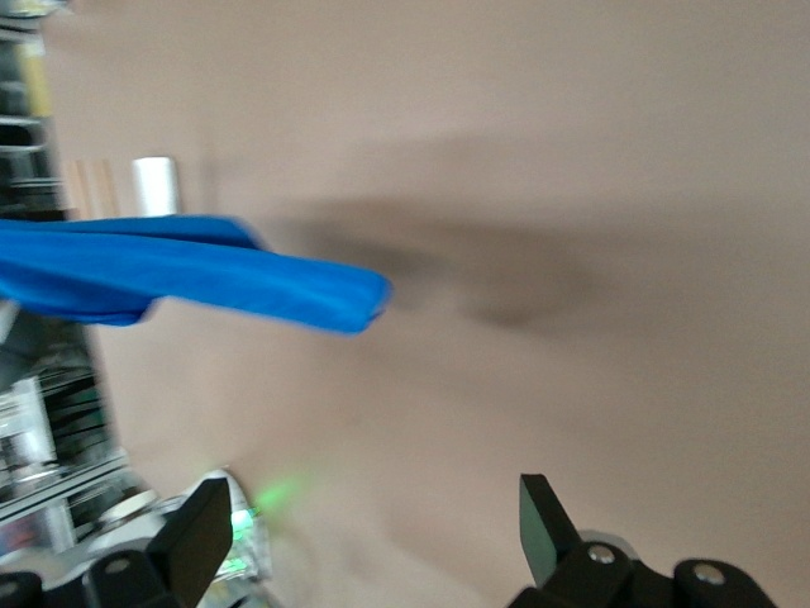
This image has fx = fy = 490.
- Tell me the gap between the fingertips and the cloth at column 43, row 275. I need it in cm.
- That's about 41.9 centimeters.
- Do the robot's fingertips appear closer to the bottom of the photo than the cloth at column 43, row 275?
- Yes.
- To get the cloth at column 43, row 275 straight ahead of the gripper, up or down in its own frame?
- You'd move up.
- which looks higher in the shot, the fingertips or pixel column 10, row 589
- The fingertips are higher in the shot.
